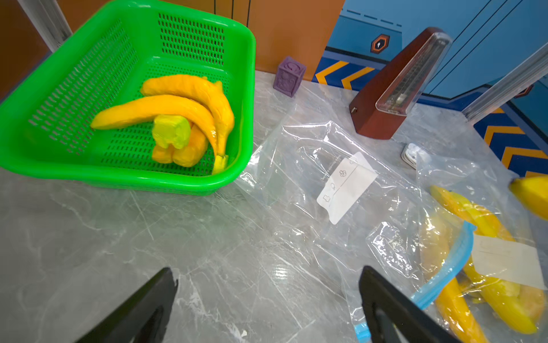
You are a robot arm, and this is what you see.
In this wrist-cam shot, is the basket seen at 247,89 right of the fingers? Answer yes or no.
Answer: no
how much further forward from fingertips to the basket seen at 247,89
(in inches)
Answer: about 10.2 in
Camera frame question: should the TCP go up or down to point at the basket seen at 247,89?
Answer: up
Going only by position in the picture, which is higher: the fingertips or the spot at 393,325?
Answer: the fingertips
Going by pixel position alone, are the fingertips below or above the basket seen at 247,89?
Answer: below
